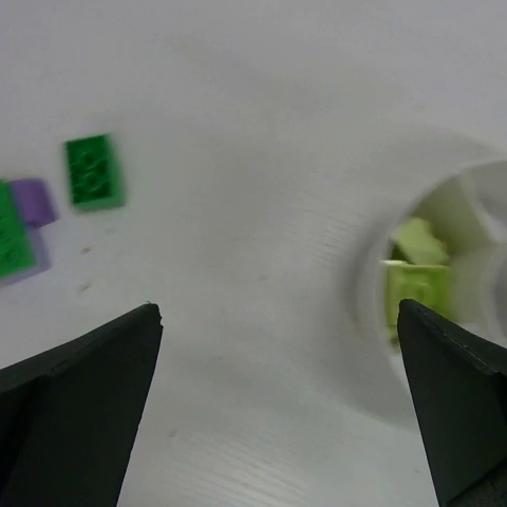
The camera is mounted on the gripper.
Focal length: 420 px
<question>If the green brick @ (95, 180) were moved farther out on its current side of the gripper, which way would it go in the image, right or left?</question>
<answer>left</answer>
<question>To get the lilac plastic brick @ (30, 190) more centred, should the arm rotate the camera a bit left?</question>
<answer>yes</answer>
